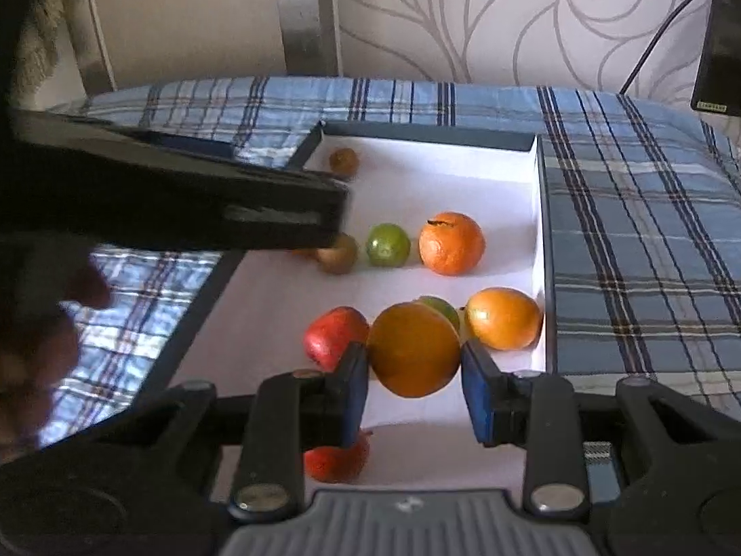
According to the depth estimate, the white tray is 37.6 cm from the camera.
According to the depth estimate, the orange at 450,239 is 28.3 cm from the camera.
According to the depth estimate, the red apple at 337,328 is 22.7 cm from the camera.
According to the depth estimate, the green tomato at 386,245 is 29.2 cm from the camera.
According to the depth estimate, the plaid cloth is 29.1 cm from the camera.
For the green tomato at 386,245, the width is 2.5 cm.
